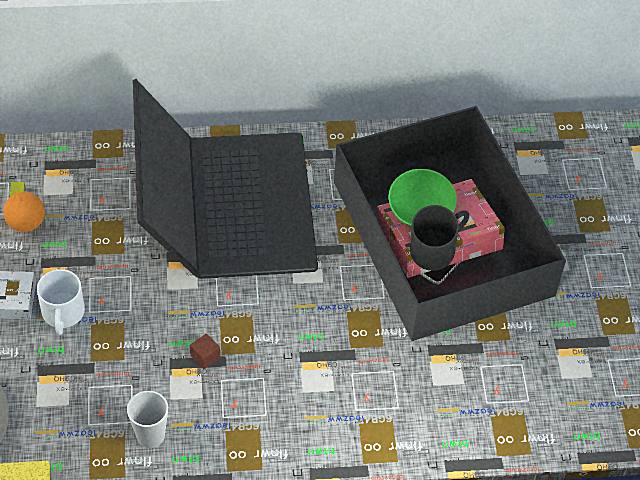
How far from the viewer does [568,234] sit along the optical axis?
9.639 ft

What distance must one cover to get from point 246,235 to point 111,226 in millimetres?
266

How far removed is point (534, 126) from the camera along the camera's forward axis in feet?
10.17

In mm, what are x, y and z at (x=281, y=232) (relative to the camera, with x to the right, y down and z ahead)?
(-75, -15, 2901)

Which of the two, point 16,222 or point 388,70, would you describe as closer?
point 16,222

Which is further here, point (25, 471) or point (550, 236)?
point (550, 236)

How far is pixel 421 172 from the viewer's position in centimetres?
286.9

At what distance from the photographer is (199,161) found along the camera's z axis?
299.7cm

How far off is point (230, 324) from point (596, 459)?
2.339ft

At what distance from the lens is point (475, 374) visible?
8.995 feet

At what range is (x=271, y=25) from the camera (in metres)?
2.94

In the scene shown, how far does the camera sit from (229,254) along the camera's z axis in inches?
112.76

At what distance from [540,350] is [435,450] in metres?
0.30

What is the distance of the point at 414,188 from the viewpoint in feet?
9.44

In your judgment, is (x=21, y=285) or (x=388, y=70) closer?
(x=21, y=285)

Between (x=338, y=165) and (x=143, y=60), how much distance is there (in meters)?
0.45

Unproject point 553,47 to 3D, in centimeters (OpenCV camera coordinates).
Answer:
(48.0, -39.5, 305.6)
